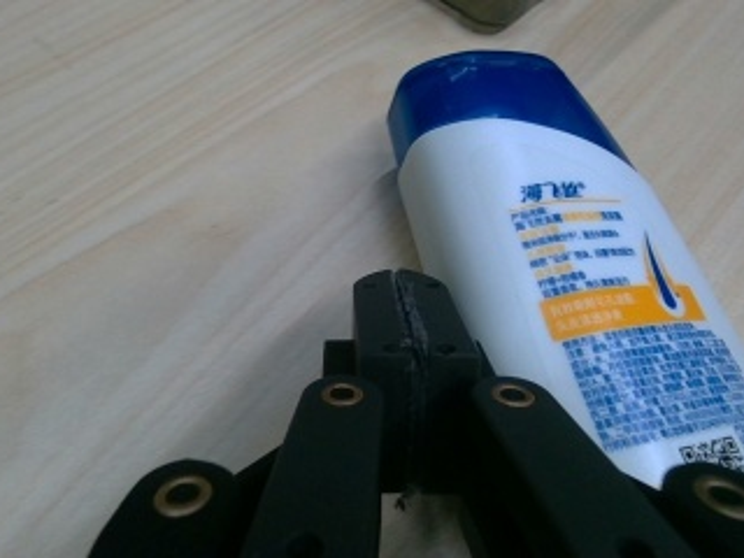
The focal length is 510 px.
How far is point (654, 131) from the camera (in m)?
0.157
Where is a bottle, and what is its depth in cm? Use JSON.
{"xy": [545, 201], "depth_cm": 10.2}
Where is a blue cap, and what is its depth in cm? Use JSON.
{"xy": [482, 84], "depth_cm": 11.6}
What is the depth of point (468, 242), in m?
0.101
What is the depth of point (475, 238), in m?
0.104
